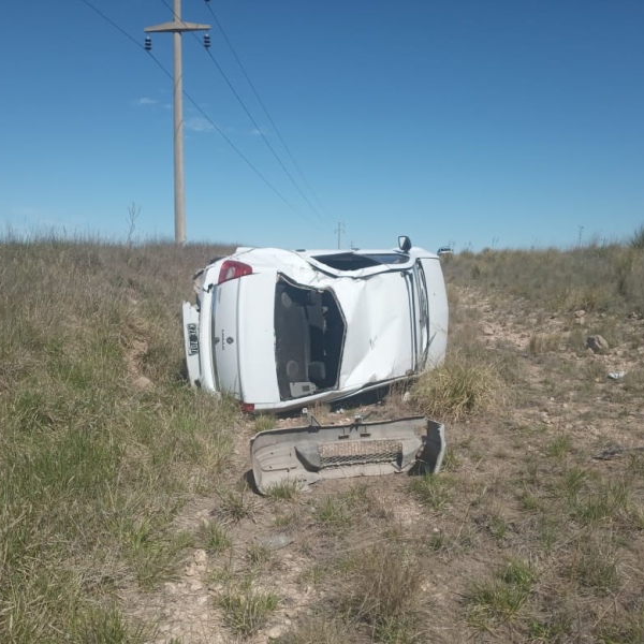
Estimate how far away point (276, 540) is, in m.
3.428
